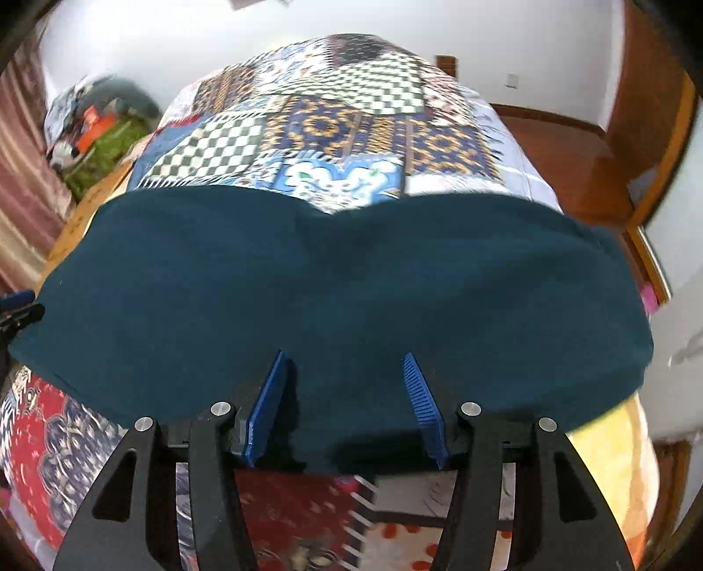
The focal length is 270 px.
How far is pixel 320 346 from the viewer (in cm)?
12.5

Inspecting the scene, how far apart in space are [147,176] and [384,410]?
38.0 centimetres

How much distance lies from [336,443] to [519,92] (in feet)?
6.160

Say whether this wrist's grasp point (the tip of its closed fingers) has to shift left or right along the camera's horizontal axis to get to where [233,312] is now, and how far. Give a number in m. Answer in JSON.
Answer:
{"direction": "left", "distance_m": 0.060}

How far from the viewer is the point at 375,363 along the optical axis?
0.120m

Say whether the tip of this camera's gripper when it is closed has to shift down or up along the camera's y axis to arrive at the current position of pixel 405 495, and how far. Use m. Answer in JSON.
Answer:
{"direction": "down", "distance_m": 0.066}

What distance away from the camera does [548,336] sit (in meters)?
0.119

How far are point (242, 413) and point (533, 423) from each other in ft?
0.296

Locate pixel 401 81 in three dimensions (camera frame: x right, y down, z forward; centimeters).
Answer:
(8.8, -32.2, 31.7)

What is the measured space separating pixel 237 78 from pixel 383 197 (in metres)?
0.653

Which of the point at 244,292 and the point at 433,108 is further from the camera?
the point at 433,108

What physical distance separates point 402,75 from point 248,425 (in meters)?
0.467

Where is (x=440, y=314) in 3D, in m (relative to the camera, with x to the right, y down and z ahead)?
(0.048, 0.012, 0.130)

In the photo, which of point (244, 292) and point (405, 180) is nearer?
point (244, 292)

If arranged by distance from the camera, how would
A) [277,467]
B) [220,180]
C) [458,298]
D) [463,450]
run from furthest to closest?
[220,180] > [458,298] > [277,467] > [463,450]

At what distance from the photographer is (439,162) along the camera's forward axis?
0.806ft

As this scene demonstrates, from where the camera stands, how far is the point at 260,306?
0.137 m

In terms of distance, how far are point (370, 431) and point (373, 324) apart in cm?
5.1

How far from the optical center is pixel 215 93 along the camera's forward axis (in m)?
0.513

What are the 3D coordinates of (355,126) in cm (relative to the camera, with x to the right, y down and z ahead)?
(1.4, -20.7, 29.6)

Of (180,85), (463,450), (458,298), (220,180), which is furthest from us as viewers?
(180,85)

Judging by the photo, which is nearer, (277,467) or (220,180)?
(277,467)

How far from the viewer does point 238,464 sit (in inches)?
2.31

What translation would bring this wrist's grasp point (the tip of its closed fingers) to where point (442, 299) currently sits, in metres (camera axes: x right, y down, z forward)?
(0.050, -0.033, 0.004)

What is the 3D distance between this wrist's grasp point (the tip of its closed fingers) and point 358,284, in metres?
0.043

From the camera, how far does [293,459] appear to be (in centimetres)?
10.0

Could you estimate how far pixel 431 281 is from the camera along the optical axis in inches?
5.44
